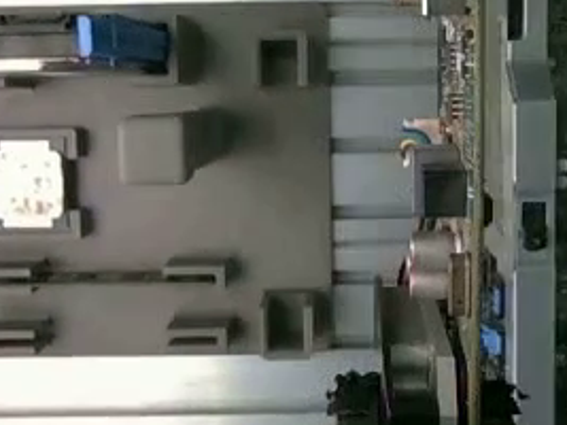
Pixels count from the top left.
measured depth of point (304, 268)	50 cm
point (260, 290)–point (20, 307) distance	14 cm
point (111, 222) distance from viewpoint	51 cm
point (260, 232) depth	50 cm
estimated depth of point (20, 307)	52 cm
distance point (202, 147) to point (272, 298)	11 cm
